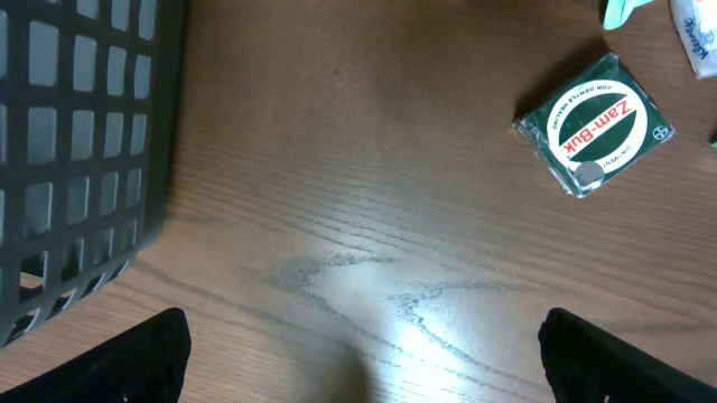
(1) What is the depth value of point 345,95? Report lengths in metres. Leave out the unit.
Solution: 0.26
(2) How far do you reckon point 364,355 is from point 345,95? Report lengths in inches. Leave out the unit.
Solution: 8
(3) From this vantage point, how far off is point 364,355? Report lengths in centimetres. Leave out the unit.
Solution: 29
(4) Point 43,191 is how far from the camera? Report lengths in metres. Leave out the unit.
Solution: 0.17
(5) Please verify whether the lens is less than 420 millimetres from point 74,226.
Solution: yes
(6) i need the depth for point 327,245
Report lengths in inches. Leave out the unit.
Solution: 11
